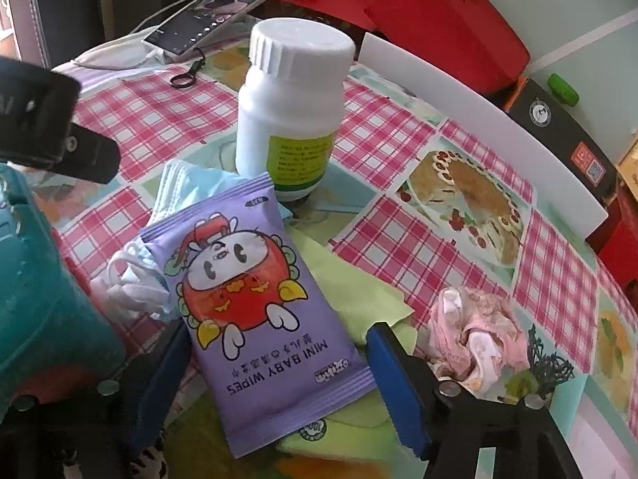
From this vantage point, how far off is the purple wipes packet?
A: 0.5 inches
B: 1.1 inches
C: 4.2 inches
D: 2.1 inches
C
What's the length of the vector from the light green cloth at (364, 300) to the purple wipes packet at (279, 362)?
A: 2.2 inches
B: 1.5 inches
A
Work out how far the pink patterned cloth at (477, 337) is from the white bottle at (290, 95).
A: 2.0 inches
B: 1.1 inches
C: 3.4 inches
D: 6.0 inches
D
Estimate depth: the light green cloth at (364, 300).
A: 12.2 inches
B: 2.5 inches
C: 5.5 inches
D: 26.8 inches
C
